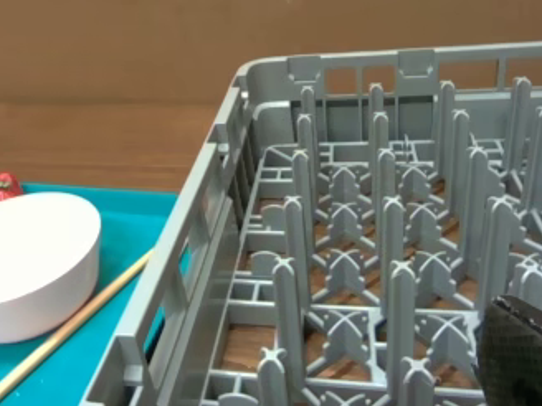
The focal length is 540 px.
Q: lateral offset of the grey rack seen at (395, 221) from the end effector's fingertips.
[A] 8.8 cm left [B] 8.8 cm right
[B] 8.8 cm right
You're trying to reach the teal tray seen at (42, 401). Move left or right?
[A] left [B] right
[A] left
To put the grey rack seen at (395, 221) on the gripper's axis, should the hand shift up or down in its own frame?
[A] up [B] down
[B] down
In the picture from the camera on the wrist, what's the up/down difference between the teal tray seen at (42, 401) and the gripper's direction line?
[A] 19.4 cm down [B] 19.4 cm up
[A] 19.4 cm down
